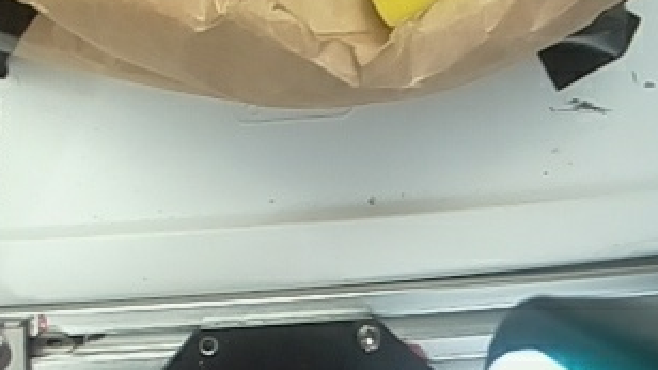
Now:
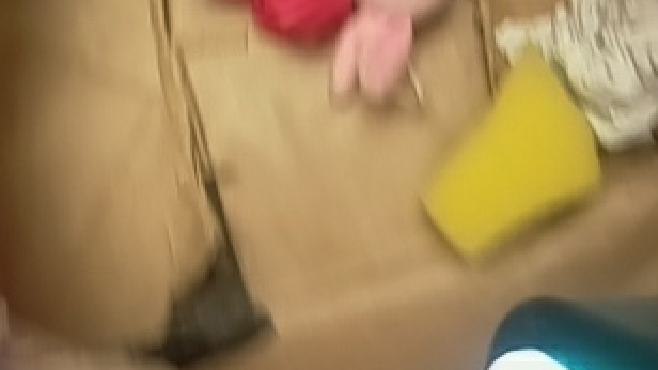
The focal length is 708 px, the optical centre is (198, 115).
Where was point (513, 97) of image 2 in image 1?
out of view
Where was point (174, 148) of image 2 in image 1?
out of view
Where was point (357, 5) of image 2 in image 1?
out of view
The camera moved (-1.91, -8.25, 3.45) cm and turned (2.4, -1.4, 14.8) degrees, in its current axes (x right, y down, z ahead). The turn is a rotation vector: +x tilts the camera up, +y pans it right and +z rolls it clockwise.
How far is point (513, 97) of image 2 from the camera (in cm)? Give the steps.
Match in image 1: out of view, so can't triangulate
Depth ~ 21.0 cm
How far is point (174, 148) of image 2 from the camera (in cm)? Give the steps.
Match in image 1: out of view, so can't triangulate
Depth ~ 25.0 cm
